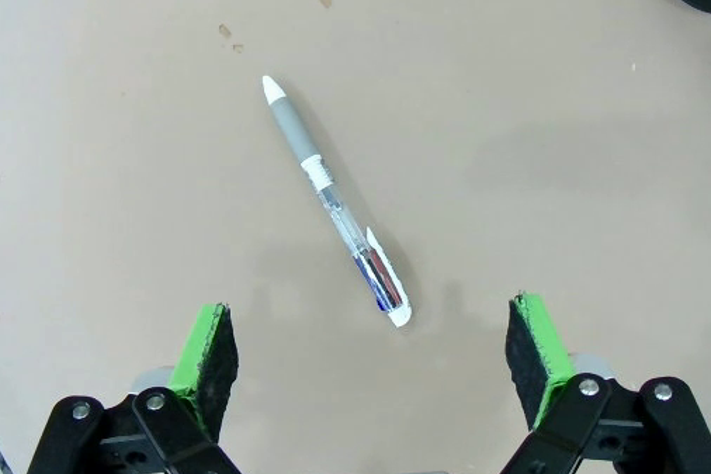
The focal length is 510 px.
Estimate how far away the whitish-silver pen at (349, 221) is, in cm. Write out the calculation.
Real size ≈ 13.8 cm
Opposite edges: (268, 76), (405, 322)
Size in the image = √((405 − 268)² + (322 − 76)²) = 282 px
Depth = focal length × real size / size in the image = 510 × 13.8 / 282 = 25.0 cm
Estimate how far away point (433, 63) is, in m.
0.250
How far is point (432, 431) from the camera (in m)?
0.230
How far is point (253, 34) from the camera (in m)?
0.265
